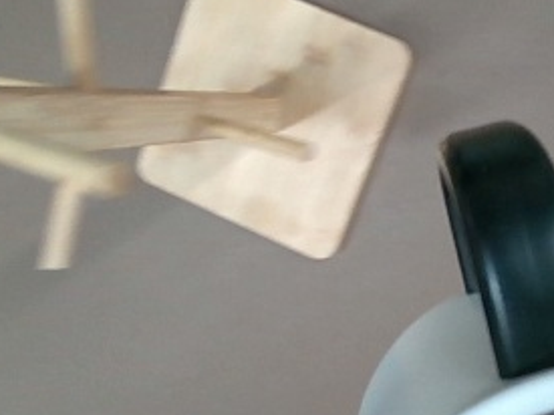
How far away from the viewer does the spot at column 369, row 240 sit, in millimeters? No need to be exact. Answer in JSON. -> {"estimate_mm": 551}
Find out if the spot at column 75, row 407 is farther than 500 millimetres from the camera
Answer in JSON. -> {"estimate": true}
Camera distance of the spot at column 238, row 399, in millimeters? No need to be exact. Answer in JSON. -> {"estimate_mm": 605}
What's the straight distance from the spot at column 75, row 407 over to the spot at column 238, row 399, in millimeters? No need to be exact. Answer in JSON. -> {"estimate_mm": 145}
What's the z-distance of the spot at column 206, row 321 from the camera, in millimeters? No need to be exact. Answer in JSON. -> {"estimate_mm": 607}
